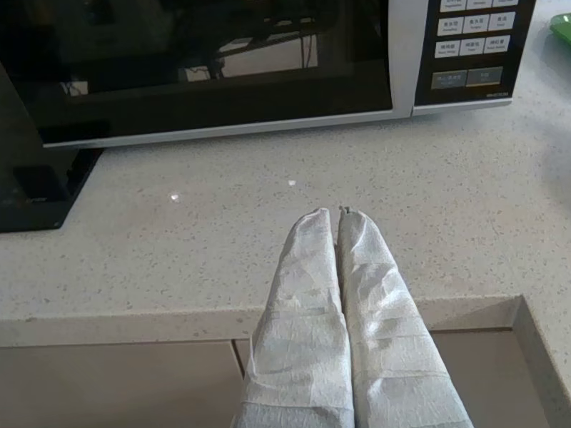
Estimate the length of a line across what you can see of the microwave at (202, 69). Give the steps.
Real span ~ 48.5 cm
Endpoints: (5, 69), (517, 69)
Span in the image = 517 - 5 = 512 px
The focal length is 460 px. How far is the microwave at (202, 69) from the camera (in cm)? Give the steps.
Distance from the camera = focal length * real span / span in the image = 460 * 48.5 / 512 = 43.6 cm
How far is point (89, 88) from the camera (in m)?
0.444
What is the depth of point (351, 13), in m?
0.400
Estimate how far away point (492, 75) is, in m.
0.440
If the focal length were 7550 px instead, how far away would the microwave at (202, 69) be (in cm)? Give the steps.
Distance from the camera = focal length * real span / span in the image = 7550 * 48.5 / 512 = 715.2 cm
